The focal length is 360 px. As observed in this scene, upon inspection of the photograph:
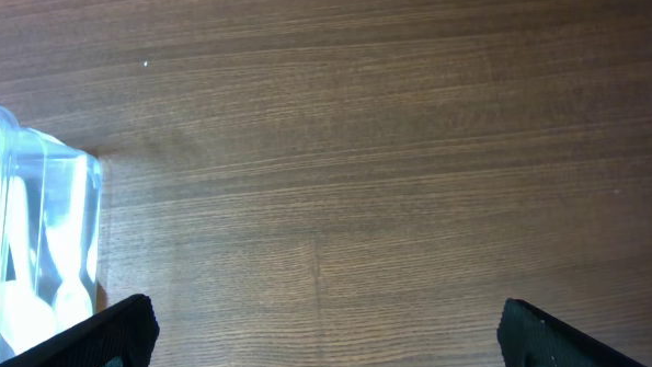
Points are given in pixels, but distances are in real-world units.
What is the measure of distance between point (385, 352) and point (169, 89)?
29.2 cm

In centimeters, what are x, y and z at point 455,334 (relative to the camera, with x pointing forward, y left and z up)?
(27.7, -10.2, -11.9)

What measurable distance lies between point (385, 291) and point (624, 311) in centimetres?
18.5

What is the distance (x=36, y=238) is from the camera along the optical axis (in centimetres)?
30.1

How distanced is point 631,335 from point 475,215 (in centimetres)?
14.7

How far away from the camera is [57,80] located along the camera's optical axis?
32.9 cm

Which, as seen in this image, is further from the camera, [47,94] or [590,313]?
[47,94]

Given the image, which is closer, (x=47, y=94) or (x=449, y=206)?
(x=449, y=206)

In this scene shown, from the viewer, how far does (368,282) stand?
0.287m

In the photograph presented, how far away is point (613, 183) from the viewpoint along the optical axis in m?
0.289

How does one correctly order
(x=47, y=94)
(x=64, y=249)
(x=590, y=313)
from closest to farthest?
(x=590, y=313)
(x=64, y=249)
(x=47, y=94)

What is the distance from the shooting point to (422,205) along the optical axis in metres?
0.294

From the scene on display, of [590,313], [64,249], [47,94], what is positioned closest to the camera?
[590,313]

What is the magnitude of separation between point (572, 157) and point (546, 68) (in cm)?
8.0

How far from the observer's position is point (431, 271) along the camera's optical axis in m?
0.286

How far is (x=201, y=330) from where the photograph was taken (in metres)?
0.288

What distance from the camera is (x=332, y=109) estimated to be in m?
0.311

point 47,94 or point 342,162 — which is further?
point 47,94

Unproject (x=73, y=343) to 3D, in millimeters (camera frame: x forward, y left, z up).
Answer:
(66, 48, -30)

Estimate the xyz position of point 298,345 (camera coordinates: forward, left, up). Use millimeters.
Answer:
(282, 22, -129)

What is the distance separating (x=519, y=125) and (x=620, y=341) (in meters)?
0.184

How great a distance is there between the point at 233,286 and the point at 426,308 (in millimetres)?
157

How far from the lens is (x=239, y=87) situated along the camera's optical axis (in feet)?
1.045
